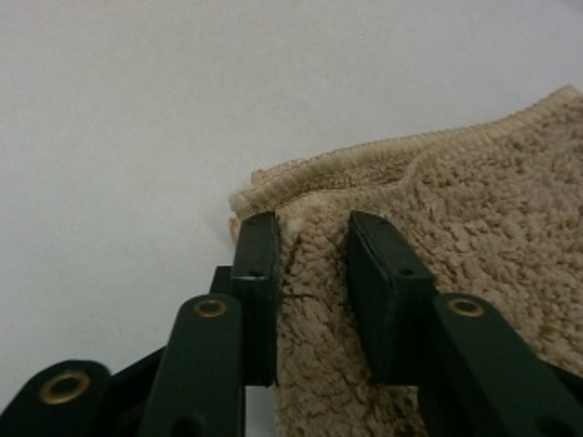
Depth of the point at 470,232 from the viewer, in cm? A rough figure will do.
around 11 centimetres
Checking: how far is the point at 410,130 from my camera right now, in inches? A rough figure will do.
around 6 inches
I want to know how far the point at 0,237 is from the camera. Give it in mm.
around 121 millimetres
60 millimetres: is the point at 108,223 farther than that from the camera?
yes
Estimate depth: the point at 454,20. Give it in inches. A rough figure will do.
around 7 inches
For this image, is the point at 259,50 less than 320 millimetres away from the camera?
yes
